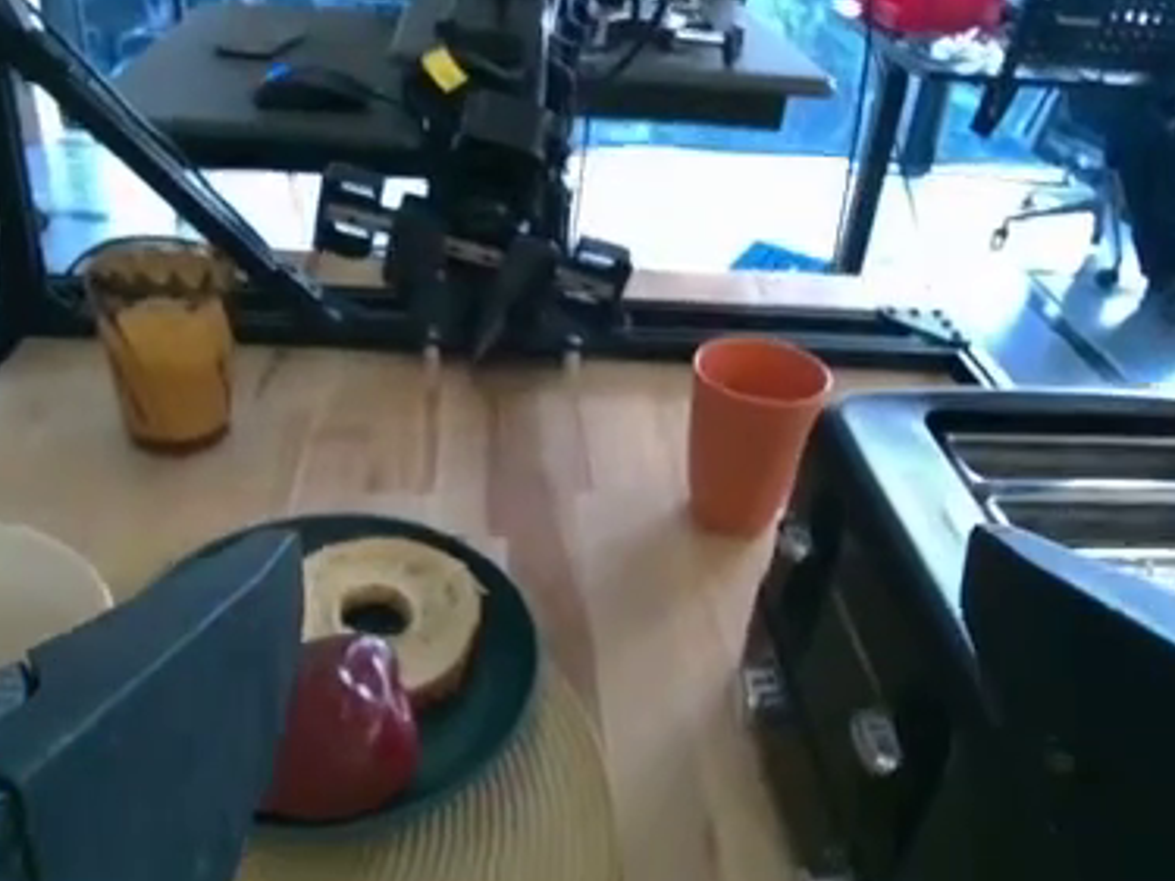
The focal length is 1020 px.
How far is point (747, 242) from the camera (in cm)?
307.8
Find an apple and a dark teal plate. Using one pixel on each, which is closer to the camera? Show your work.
Apple: at (346, 769), depth ≈ 38.7 cm
Dark teal plate: at (471, 725), depth ≈ 46.7 cm
Depths: 38.7 < 46.7
Closer: apple
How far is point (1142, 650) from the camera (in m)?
0.079
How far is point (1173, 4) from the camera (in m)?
2.251
